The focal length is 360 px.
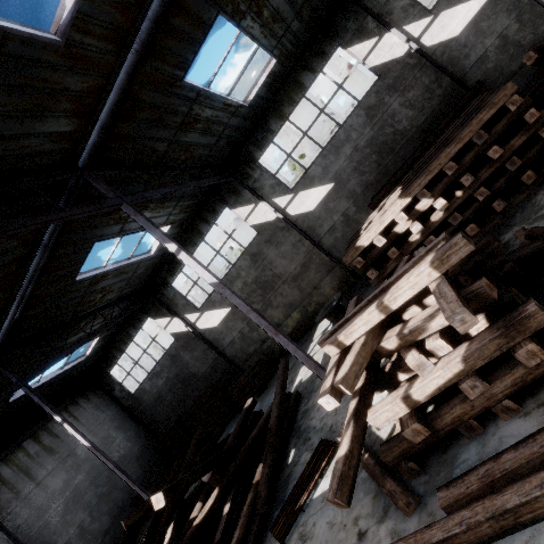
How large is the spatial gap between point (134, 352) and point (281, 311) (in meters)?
37.0

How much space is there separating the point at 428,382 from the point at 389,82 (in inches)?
490

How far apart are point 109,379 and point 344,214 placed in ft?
57.2

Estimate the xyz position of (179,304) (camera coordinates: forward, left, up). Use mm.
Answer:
(19354, 4954, -1670)

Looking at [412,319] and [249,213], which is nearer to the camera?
[412,319]

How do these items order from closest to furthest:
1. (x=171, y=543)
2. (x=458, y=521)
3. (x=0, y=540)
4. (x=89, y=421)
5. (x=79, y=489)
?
(x=458, y=521) → (x=171, y=543) → (x=0, y=540) → (x=79, y=489) → (x=89, y=421)

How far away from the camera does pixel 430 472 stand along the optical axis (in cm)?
502

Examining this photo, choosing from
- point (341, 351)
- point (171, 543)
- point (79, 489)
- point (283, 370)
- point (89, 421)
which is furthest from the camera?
point (89, 421)

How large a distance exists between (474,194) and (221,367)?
15378 mm

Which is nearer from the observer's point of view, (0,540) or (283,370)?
(283,370)

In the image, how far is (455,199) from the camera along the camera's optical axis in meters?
8.68

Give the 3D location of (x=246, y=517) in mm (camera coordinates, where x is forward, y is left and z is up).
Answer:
(7889, 547, -5103)

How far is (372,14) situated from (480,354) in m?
13.2

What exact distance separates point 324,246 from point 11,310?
38.9ft

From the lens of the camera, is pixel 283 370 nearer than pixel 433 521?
No

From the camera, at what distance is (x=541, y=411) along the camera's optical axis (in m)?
4.26

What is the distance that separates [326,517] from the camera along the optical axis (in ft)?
20.6

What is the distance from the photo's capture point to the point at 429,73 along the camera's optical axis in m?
13.1

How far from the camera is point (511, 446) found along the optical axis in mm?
3988

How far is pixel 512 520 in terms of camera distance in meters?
3.58

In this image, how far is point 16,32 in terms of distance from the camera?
16.5 feet

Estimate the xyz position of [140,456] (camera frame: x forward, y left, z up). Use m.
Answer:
(21.54, 7.66, -10.67)

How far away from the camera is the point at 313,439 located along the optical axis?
881 centimetres
